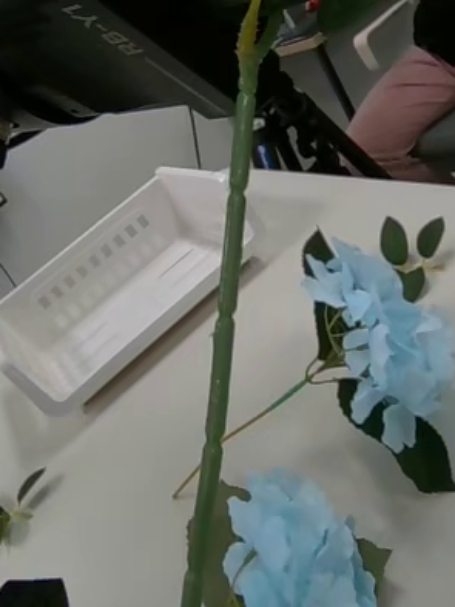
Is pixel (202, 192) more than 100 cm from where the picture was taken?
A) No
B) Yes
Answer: A
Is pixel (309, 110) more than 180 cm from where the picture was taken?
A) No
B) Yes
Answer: A
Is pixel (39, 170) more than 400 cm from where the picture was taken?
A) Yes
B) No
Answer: B
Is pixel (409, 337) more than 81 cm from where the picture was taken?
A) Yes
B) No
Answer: B
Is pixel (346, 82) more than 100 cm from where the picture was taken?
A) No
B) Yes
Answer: B
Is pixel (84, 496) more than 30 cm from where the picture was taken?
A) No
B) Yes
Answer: B
